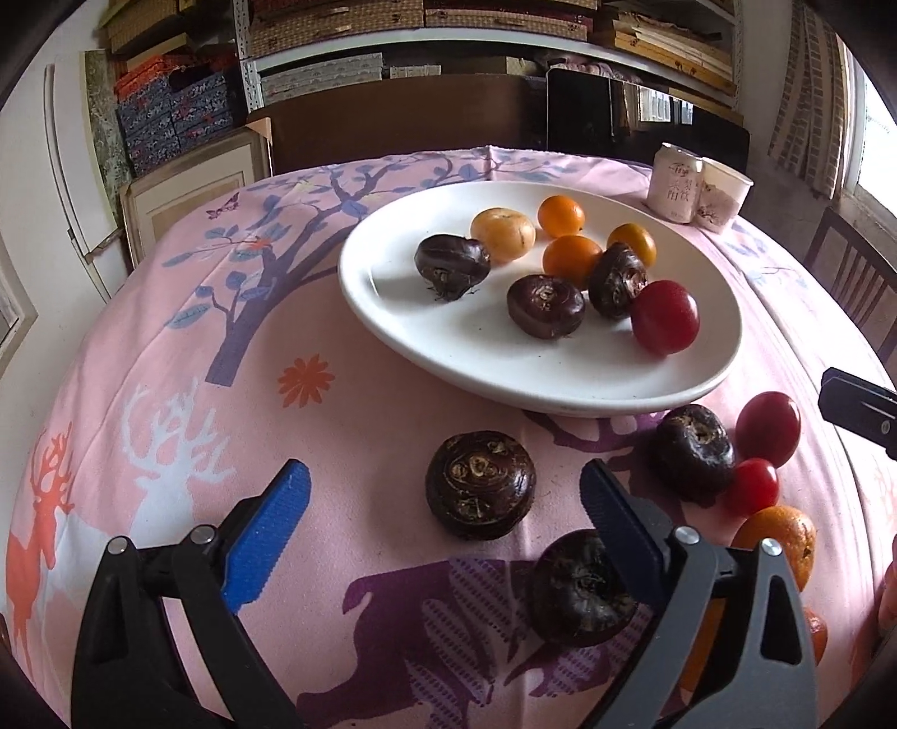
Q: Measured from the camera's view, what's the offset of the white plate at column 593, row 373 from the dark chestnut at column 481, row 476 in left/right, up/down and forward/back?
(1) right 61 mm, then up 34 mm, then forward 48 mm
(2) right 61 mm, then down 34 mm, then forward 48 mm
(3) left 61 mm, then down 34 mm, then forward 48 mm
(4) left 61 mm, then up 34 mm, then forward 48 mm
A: (1)
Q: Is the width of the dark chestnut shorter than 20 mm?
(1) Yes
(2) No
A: (2)
